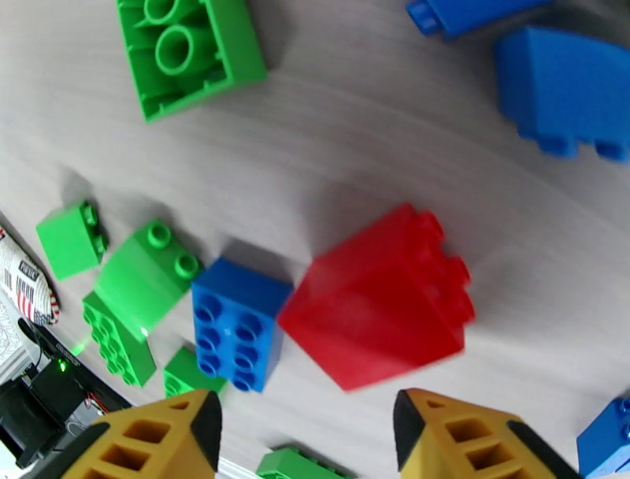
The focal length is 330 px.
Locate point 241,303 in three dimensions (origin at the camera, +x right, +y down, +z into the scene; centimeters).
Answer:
(-2.2, 1.9, 10.4)

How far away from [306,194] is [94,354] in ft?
0.869

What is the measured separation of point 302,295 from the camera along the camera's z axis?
0.280 ft

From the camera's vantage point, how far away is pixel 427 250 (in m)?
0.068

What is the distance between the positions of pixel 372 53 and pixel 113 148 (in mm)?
108

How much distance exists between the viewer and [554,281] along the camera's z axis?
0.272ft

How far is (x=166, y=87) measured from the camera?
3.18 inches

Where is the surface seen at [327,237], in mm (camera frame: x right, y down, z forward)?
(5, -2, 103)

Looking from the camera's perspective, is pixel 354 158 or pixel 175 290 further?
pixel 175 290

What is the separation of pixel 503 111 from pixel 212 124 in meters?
0.084

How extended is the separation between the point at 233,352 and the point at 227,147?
7.1cm

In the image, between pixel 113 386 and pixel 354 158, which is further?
pixel 113 386

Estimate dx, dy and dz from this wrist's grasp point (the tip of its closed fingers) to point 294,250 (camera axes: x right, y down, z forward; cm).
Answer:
(-0.8, -4.7, 1.9)

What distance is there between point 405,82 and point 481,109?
21mm

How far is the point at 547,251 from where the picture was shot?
80 millimetres

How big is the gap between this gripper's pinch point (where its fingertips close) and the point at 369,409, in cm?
6.1

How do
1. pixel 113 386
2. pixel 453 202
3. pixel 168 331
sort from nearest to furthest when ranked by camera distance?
pixel 453 202
pixel 168 331
pixel 113 386

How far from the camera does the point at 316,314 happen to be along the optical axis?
7.7 centimetres

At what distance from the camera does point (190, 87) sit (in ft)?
0.282

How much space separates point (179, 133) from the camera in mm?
102

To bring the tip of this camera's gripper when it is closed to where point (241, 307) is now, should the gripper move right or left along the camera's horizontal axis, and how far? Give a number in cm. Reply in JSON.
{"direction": "left", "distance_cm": 2.5}

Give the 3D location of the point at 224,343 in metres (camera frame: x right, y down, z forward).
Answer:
(-0.032, 0.037, 0.117)

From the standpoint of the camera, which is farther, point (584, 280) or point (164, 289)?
point (164, 289)

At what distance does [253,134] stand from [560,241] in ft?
0.323

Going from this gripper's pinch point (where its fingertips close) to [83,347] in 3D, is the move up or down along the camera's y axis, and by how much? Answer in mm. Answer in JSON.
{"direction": "down", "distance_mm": 49}

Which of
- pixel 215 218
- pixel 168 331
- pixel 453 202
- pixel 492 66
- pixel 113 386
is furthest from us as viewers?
pixel 113 386

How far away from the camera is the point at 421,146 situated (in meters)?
0.081
